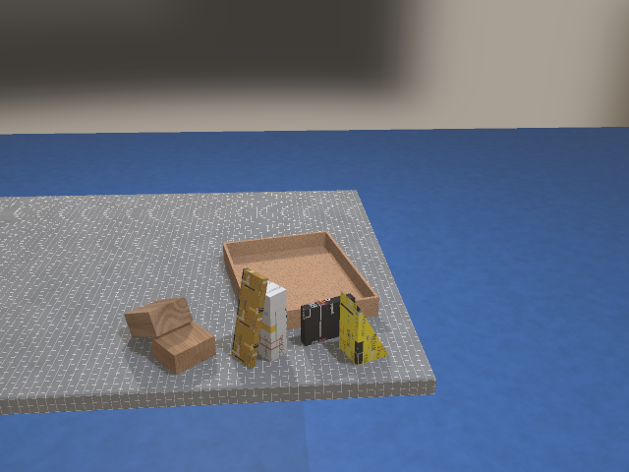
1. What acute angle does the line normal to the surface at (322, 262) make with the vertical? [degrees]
~0 deg
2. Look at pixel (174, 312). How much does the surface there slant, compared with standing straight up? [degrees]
~26 deg
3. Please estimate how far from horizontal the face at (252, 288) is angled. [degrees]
~78 deg
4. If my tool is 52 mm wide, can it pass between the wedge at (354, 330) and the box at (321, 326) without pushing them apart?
no
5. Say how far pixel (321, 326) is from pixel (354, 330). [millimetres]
~75 mm
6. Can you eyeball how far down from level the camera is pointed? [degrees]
~25 deg
